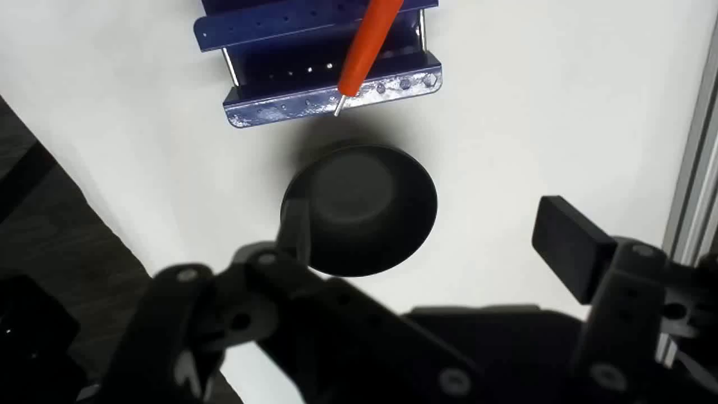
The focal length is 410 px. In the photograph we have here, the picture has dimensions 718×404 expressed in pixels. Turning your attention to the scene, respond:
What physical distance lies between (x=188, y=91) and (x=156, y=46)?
0.047 m

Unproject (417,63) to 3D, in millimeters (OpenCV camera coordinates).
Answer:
(46, -116, 339)

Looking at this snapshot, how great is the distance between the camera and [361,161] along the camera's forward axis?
1.468 feet

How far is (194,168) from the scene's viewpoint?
45.6 cm

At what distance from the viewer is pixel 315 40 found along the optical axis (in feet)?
1.179

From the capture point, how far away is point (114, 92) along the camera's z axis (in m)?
0.403

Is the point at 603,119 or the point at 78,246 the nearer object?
the point at 603,119

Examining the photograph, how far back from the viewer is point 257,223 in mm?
510

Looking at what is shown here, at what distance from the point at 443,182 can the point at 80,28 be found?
389mm

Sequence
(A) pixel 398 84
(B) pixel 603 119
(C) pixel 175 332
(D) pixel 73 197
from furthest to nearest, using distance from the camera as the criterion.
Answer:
(D) pixel 73 197
(B) pixel 603 119
(A) pixel 398 84
(C) pixel 175 332

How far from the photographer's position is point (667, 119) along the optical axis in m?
0.457

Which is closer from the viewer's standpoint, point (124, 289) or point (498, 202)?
point (498, 202)

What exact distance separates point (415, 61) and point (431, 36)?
66mm

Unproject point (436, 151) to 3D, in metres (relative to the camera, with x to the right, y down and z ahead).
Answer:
(0.084, -0.058, 0.460)

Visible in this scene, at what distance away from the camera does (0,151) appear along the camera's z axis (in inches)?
51.69

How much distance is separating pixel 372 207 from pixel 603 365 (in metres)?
0.414

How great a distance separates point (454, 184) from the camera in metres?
0.484

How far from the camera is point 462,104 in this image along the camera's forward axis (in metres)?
0.430

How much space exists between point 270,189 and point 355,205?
102 millimetres

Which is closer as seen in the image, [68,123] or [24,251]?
[68,123]

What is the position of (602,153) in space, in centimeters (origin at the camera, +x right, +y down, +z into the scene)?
(27.6, -5.8, 47.2)

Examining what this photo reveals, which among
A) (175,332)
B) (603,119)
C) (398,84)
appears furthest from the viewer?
(603,119)

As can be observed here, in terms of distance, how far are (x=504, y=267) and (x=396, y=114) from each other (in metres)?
0.274
